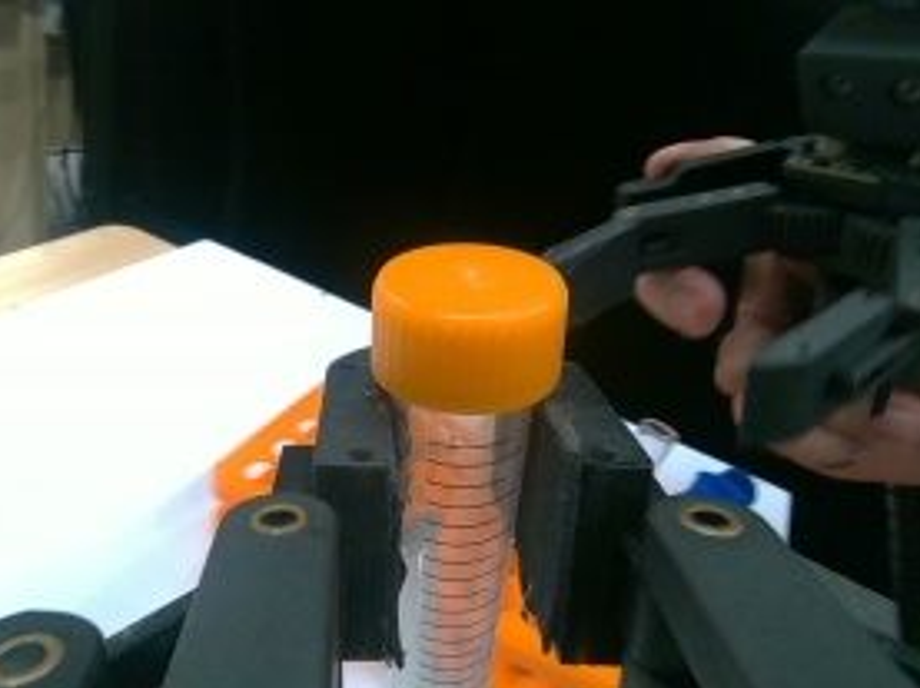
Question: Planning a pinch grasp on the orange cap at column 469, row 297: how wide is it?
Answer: Looks like 2.3 centimetres.

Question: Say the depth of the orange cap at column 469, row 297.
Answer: It's 8.6 centimetres away.

